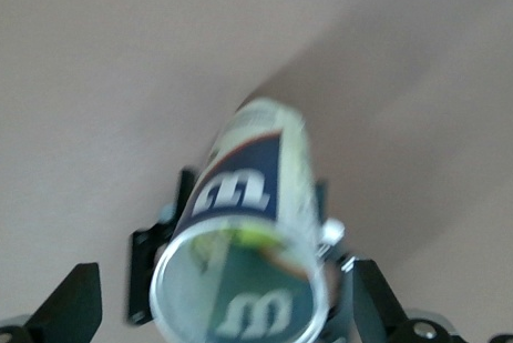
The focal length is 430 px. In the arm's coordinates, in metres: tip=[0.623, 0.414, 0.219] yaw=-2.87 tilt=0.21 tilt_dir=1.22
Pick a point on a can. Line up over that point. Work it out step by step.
Can: pixel (240, 289)
Spot straight below the gripper: (269, 113)
Error right in the image: about 0.000 m
Error up in the image: about -0.028 m
Image right, in the arm's axes = (cos(yaw), sin(yaw)) = (cos(-2.87), sin(-2.87)) = (-0.963, -0.268)
Image up, in the arm's axes = (-sin(yaw), cos(yaw)) = (0.268, -0.963)
Move = error right * image right + error up * image up = 0.000 * (-0.963, -0.268) + (-0.028) * (0.268, -0.963) = (-0.008, 0.027) m
New position = tip + move = (0.623, 0.414) + (-0.008, 0.027) = (0.615, 0.441) m
Length of the move = sqrt((-0.008)^2 + 0.027^2) = 0.028 m
Already lined up (within 0.02 m)? 0.028 >= 0.02, so no
